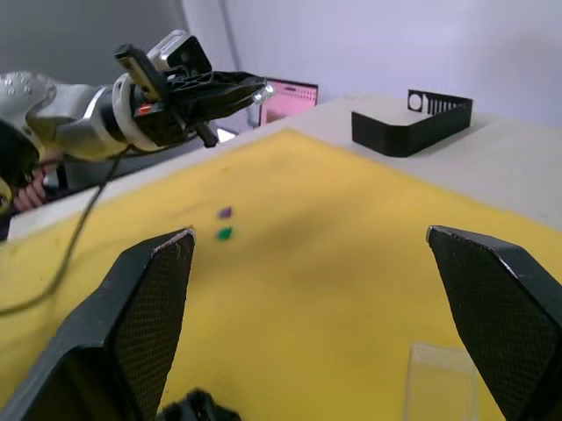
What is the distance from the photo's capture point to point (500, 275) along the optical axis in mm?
71

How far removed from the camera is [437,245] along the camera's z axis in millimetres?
100

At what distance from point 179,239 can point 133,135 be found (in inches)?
8.71

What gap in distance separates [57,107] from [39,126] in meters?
0.024

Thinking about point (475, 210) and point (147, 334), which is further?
point (475, 210)

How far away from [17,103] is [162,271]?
31.3 cm

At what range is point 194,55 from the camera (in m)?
0.313

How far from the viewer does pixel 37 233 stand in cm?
48.7

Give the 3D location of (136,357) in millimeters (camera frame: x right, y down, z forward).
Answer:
(-26, 27, 64)

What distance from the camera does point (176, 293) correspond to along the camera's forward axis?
0.280 ft

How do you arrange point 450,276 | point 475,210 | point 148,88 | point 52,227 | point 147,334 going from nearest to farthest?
1. point 147,334
2. point 450,276
3. point 148,88
4. point 475,210
5. point 52,227

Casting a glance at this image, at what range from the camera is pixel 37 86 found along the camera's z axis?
302mm

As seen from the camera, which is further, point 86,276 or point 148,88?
point 86,276

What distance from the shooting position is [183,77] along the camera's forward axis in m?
0.275

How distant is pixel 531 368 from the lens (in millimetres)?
63

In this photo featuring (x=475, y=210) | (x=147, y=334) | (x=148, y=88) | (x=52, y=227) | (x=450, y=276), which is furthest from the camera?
(x=52, y=227)

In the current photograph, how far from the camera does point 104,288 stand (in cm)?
6.5

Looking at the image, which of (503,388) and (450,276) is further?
(450,276)

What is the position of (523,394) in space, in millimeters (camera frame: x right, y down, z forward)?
(46, 34, 65)

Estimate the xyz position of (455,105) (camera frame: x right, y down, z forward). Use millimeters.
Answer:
(306, -187, 604)

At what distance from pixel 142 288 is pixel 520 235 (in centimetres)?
34.5

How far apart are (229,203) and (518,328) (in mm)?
407

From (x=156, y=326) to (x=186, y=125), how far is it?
0.751 ft
